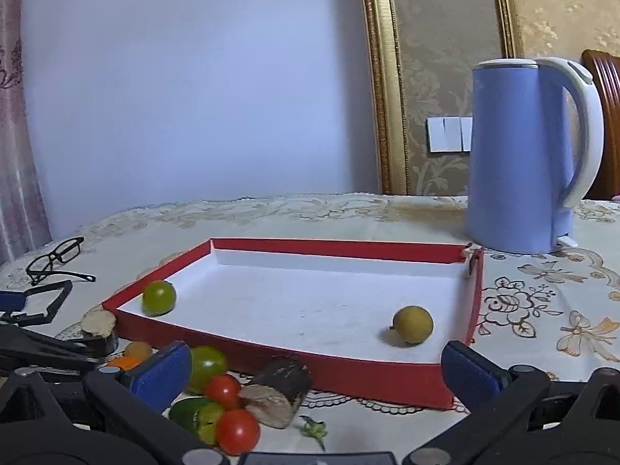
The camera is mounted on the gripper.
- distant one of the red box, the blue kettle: The blue kettle
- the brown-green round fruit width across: 3.0 cm
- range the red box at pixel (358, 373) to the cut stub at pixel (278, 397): 5.0 cm
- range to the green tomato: 35.8 cm
